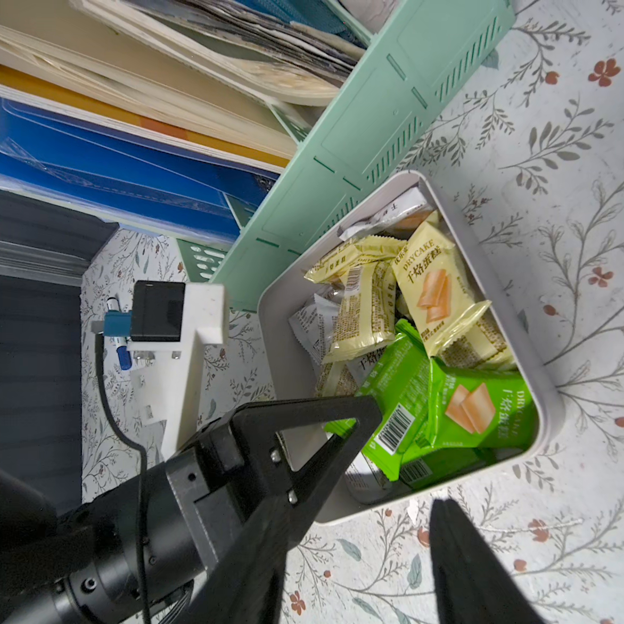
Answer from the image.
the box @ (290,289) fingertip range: 0.251 m.
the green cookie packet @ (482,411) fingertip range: 0.138 m.
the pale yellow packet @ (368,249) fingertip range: 0.190 m.
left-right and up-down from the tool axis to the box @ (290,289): Left 0.068 m and down 0.040 m.
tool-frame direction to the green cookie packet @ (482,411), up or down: Down.
